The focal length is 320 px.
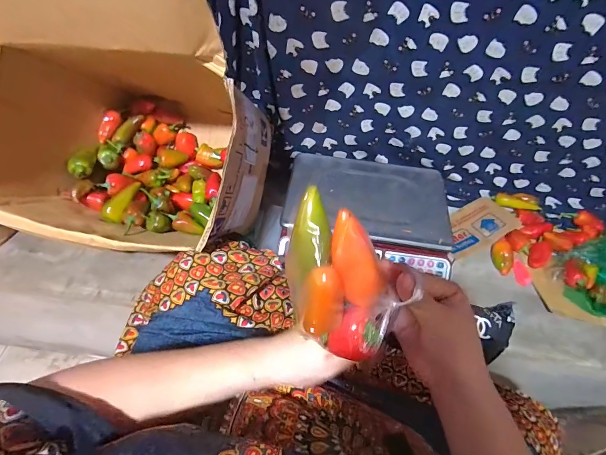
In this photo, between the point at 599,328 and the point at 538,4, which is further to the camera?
the point at 599,328

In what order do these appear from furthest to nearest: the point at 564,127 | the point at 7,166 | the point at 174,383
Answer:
the point at 564,127
the point at 7,166
the point at 174,383

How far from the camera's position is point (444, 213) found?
701 millimetres

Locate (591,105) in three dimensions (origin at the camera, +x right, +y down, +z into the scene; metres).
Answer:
(0.574, -0.242, 0.645)

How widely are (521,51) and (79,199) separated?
865 millimetres

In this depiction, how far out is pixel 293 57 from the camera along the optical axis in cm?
59.9

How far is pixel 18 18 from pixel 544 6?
0.773 metres

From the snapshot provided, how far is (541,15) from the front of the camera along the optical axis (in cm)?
53.2

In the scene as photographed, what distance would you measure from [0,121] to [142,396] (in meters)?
0.476

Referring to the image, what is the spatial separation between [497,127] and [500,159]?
0.096m

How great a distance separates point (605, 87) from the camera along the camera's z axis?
61.5 cm

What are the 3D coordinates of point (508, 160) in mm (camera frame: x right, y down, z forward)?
(488, -158, 770)

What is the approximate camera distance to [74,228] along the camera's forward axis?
1.779ft

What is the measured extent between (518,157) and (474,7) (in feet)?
1.226

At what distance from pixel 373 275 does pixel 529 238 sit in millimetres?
685

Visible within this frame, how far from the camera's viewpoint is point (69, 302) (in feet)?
2.198

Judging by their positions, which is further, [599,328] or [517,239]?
[517,239]

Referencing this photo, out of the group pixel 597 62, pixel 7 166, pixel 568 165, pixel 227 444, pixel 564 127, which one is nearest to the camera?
pixel 227 444

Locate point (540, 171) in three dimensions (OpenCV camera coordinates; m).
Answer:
(0.573, -0.135, 0.780)

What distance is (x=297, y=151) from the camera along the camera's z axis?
780mm

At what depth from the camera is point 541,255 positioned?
2.358 feet

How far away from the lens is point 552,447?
47.7 cm
